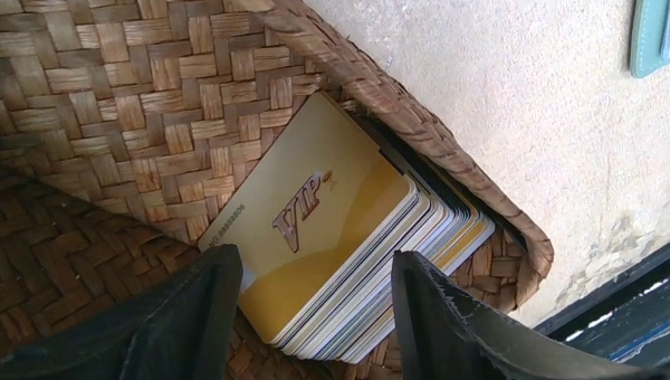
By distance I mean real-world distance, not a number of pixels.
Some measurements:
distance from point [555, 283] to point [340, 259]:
7.8 in
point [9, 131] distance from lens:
6.3 in
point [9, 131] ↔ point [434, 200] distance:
5.7 in
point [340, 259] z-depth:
6.9 in
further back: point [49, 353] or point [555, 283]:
point [555, 283]
